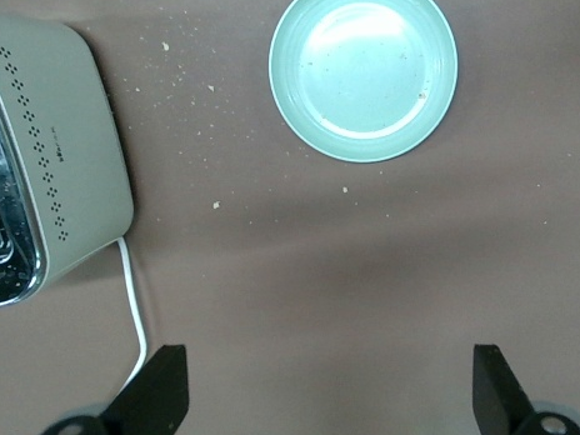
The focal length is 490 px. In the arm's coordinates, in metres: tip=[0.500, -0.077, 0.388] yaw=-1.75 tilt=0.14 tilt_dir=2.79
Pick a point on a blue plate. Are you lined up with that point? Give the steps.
Blue plate: pixel (363, 50)
Going straight down, the gripper lands at: (361, 149)
Gap right in the picture ≈ 0.003 m
Gap up in the picture ≈ 0.106 m
Picture right, in the arm's axes = (cos(yaw), sin(yaw)) = (cos(-1.75), sin(-1.75)) = (-0.178, -0.984)
Picture up, in the arm's axes = (-sin(yaw), cos(yaw)) = (0.984, -0.178)
Move = gap right * picture right + gap up * picture up = 0.003 * (-0.178, -0.984) + 0.106 * (0.984, -0.178) = (0.104, -0.022) m
New position = tip + move = (0.500, -0.077) + (0.104, -0.022) = (0.604, -0.099) m
Distance to move = sqrt(0.104^2 + (-0.022)^2) = 0.106 m
Lined up (within 0.02 m)? 0.106 >= 0.02, so no
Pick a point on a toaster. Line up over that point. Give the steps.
Toaster: pixel (46, 200)
Going straight down, the gripper lands at: (361, 149)
Gap right in the picture ≈ -0.260 m
Gap up in the picture ≈ -0.014 m
Picture right, in the arm's axes = (cos(yaw), sin(yaw)) = (cos(-1.75), sin(-1.75)) = (-0.178, -0.984)
Picture up, in the arm's axes = (-sin(yaw), cos(yaw)) = (0.984, -0.178)
Move = gap right * picture right + gap up * picture up = -0.260 * (-0.178, -0.984) + (-0.014) * (0.984, -0.178) = (0.033, 0.258) m
New position = tip + move = (0.500, -0.077) + (0.033, 0.258) = (0.533, 0.181) m
Distance to move = sqrt(0.033^2 + 0.258^2) = 0.260 m
Already lined up (within 0.02 m)? 0.260 >= 0.02, so no
